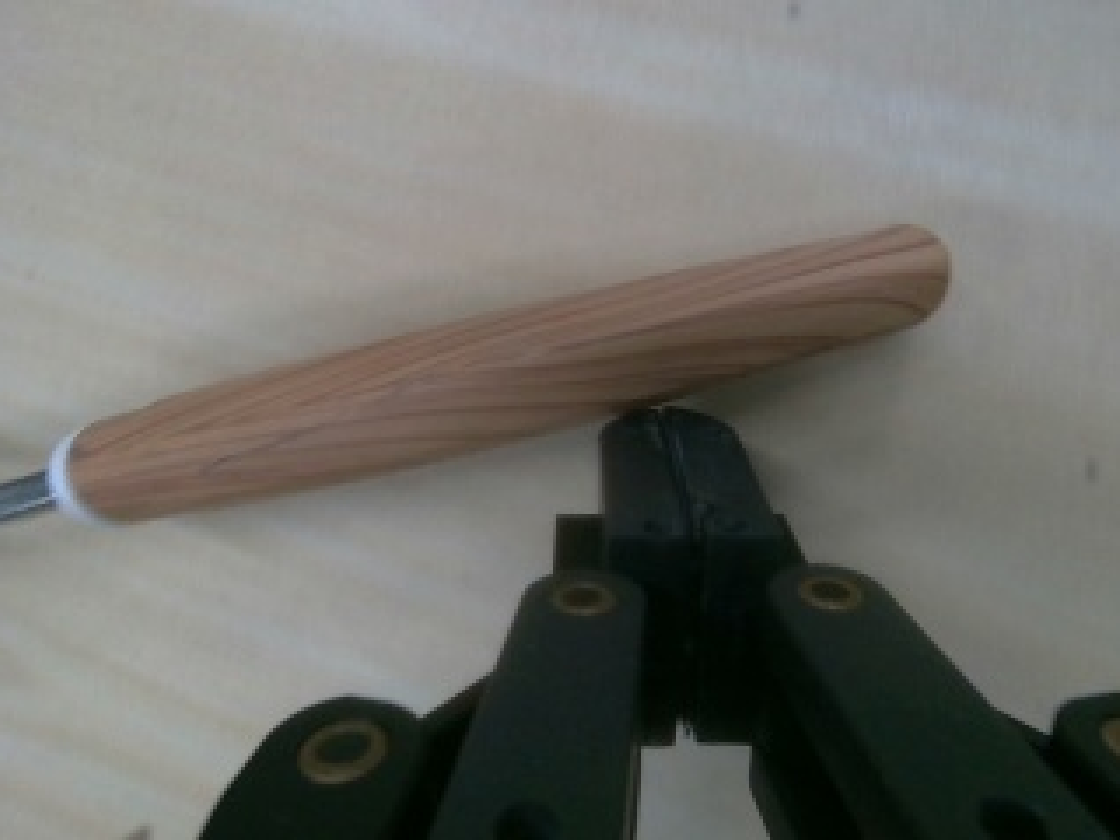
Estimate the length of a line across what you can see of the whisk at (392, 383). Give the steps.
True span ≈ 1.8 cm
Edge pixels: (382, 340), (412, 462)
Apparent span = sqrt((412 - 382)^2 + (462 - 340)^2) = 126 px
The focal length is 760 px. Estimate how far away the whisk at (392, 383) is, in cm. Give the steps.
Distance from the camera = focal length * true span / apparent span = 760 * 1.8 / 126 = 10.9 cm
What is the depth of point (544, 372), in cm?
10.4
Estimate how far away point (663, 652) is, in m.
0.08
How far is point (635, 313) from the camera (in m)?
0.10
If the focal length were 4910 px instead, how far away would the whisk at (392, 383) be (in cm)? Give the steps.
Distance from the camera = focal length * true span / apparent span = 4910 * 1.8 / 126 = 70.1 cm
